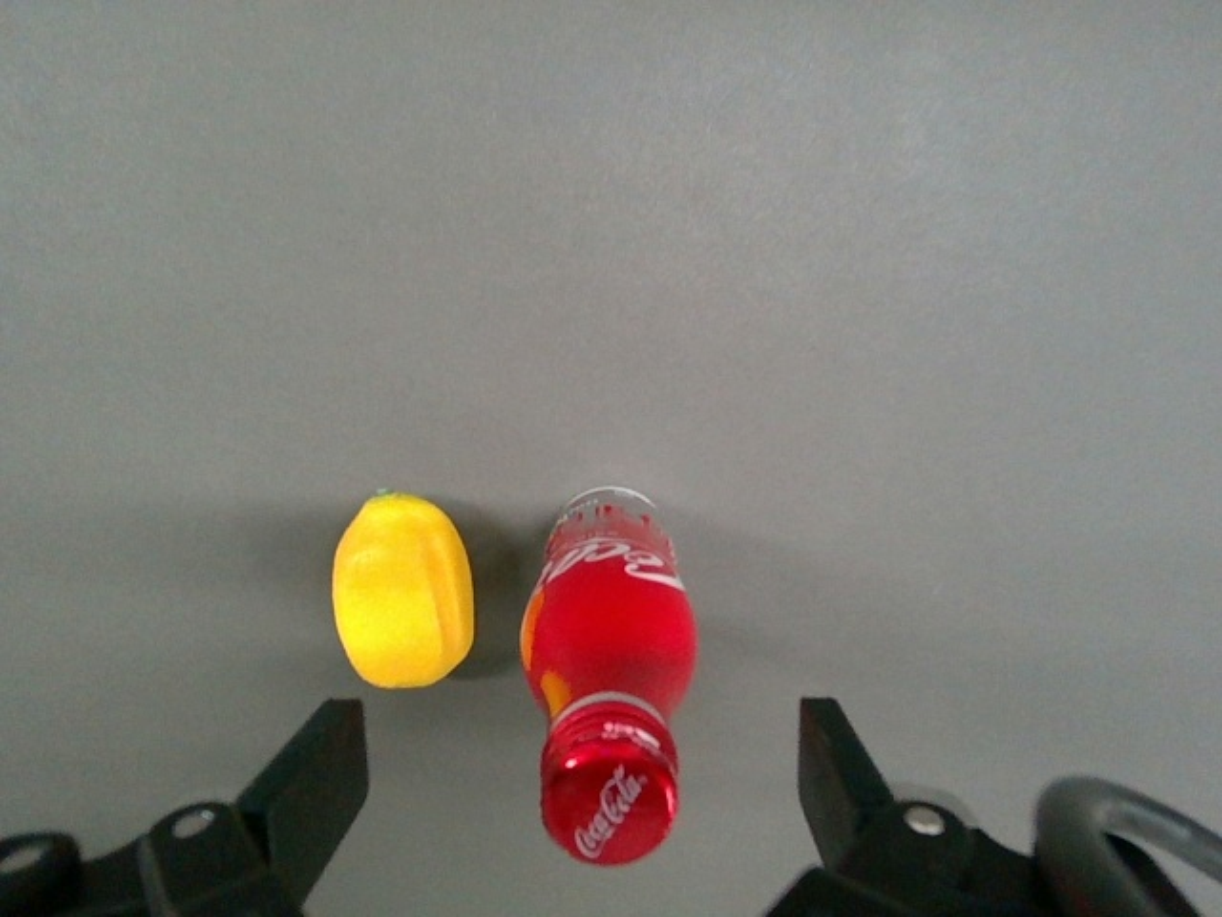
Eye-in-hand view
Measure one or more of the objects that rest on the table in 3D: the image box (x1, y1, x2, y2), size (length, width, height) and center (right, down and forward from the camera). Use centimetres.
- red coca-cola bottle: [521, 487, 697, 865], [4.1, 3.7, 18.3], [-0.2, 3.8, 22.2] cm

